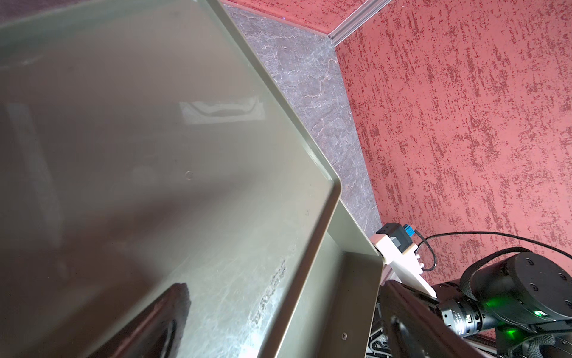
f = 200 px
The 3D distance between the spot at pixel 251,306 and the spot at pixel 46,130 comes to 0.134 metres.
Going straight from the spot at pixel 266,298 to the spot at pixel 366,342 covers 0.173 metres.
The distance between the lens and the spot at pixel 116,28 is 0.106 metres.
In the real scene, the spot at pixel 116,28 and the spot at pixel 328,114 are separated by 0.546 metres, point to point.
